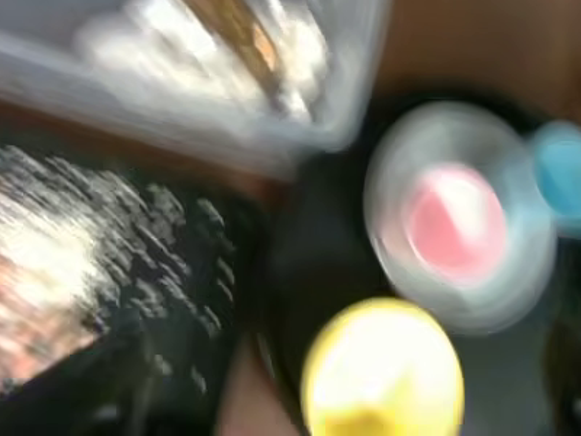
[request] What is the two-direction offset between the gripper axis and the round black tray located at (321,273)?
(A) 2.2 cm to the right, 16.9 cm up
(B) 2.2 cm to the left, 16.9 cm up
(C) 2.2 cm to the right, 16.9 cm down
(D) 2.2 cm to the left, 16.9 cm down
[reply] D
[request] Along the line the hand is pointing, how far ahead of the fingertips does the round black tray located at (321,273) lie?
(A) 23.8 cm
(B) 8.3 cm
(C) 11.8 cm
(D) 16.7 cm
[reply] A
